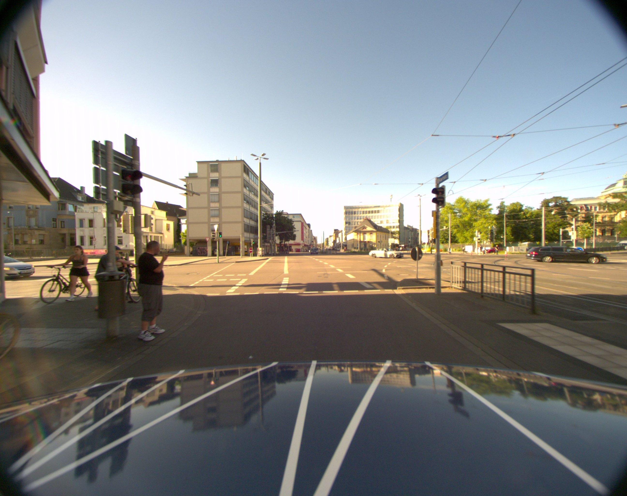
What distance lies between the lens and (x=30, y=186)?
5.81 m

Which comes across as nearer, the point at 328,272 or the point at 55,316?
the point at 55,316

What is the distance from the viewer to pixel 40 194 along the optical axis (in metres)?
6.65

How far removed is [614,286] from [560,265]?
11272 millimetres

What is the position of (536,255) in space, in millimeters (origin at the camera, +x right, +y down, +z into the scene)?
(20078, 419, 19932)

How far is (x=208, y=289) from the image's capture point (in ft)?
31.4

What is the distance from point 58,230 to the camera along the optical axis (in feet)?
161

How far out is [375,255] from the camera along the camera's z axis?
30.7 metres

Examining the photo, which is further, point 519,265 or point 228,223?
point 228,223

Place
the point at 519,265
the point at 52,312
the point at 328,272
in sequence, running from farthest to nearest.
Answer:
the point at 519,265, the point at 328,272, the point at 52,312

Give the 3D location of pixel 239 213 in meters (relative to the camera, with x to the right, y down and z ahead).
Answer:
(-15.45, -7.58, 45.03)

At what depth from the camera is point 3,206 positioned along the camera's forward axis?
7.37 m

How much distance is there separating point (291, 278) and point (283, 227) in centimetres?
4479

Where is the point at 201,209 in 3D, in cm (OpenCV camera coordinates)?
(-2330, -841, 4532)

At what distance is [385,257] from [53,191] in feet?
90.8

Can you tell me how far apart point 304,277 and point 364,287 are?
4204 millimetres

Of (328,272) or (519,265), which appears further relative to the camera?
(519,265)

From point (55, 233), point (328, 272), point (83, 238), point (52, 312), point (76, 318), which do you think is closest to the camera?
point (76, 318)

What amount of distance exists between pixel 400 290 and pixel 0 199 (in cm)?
1244

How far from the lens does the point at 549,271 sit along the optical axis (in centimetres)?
1289

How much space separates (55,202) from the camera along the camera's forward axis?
25.4 ft

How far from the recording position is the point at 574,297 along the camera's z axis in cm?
679

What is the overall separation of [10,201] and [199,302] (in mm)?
6198
